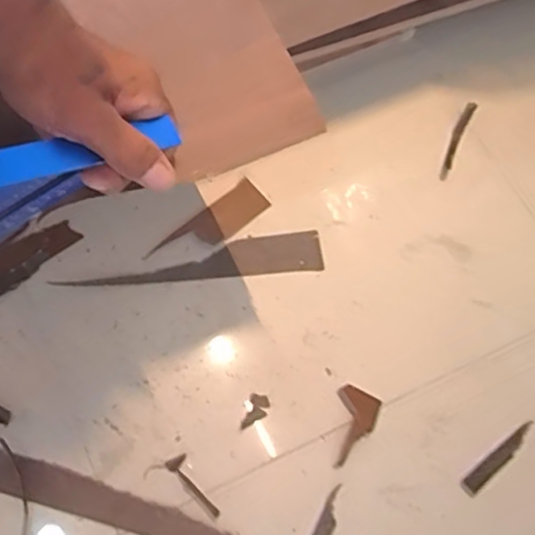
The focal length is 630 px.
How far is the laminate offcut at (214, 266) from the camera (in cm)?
75.6
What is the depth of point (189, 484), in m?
0.657
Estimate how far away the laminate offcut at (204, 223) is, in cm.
76.3
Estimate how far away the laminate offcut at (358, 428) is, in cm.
68.3
